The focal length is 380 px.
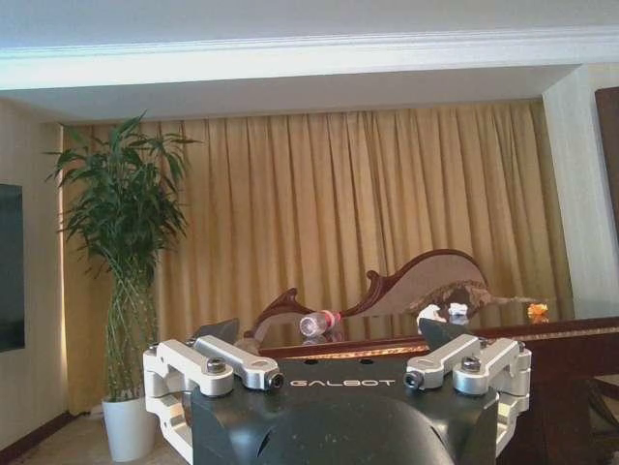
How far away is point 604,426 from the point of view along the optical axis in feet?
5.750

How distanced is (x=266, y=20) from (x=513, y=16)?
1.543 metres

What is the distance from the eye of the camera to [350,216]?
3160 mm

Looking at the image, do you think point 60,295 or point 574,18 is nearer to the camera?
point 574,18

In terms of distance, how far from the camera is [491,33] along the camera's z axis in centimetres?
249.4

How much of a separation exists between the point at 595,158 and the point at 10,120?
12.966 feet

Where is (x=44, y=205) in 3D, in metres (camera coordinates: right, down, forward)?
(-2.008, -0.241, 2.827)

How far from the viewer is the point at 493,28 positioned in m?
2.470

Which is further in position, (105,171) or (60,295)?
(60,295)

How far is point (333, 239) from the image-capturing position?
3.144 metres

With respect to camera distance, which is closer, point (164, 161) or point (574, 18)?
point (574, 18)

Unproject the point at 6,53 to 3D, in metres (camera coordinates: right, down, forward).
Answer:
(-1.874, -1.131, 2.318)

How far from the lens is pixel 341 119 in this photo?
3257 mm

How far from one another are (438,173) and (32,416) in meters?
3.546

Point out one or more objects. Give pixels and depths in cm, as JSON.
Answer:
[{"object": "table", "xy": [570, 339], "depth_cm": 94.6}]

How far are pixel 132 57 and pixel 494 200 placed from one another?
2986mm

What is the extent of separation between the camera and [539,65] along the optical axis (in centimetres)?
255.7

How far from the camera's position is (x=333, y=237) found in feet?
10.320
